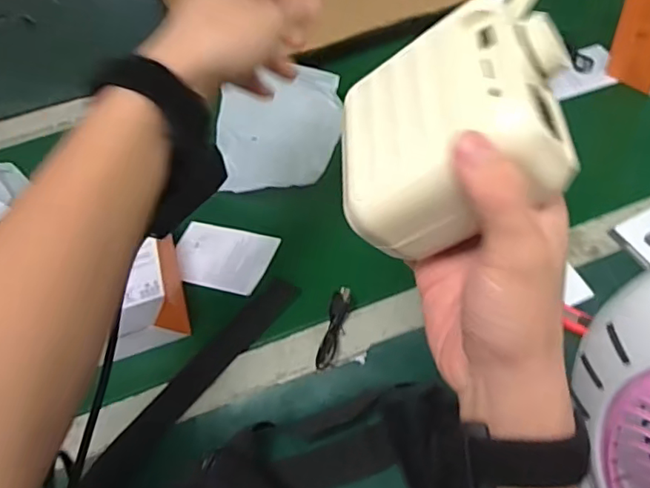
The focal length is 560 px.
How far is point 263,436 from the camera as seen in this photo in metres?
0.404

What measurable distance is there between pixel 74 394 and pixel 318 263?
29.0 cm

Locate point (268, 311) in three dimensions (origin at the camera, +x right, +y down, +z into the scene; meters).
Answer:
(-0.049, 0.062, 0.506)

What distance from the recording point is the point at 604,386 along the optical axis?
27.5 cm

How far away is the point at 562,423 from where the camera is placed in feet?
0.711

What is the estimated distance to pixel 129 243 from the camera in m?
0.297

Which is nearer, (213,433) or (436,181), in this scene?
(436,181)

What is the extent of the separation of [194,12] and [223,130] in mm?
285

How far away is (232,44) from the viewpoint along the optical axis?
0.329m

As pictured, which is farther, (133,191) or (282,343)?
(282,343)

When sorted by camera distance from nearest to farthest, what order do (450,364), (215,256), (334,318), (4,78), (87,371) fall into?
(450,364) < (87,371) < (334,318) < (215,256) < (4,78)

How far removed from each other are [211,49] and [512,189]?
0.201 meters

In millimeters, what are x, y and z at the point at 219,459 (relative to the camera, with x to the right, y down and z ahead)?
(-71, 146, 376)

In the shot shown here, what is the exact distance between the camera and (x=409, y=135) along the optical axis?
223 mm

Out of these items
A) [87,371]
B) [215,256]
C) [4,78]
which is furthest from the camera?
[4,78]

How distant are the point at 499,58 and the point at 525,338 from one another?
11.1 cm

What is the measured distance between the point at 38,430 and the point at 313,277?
0.987 ft

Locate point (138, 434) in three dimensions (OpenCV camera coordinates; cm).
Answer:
(-14.3, 14.9, 43.9)

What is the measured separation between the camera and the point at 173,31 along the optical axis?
0.319 meters

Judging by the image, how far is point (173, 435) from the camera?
1.414 ft

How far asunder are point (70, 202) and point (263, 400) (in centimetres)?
23.3

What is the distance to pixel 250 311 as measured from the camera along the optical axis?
1.677ft

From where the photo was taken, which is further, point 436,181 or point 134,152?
point 134,152
